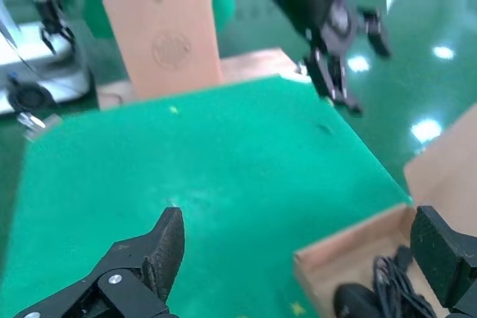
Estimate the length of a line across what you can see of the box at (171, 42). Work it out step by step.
Real size: about 36.1 cm
Endpoints: (120, 50), (215, 37)
Size in the image = sqrt((215 - 120)^2 + (50 - 37)^2) = 96 px
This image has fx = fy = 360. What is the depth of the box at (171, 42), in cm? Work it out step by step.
Depth = focal length * real size / size in the image = 360 * 36.1 / 96 = 135.4 cm
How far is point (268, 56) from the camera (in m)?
1.811
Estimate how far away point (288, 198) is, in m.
0.555
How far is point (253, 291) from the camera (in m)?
0.447
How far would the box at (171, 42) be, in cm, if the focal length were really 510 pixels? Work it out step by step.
Depth = focal length * real size / size in the image = 510 * 36.1 / 96 = 191.8 cm
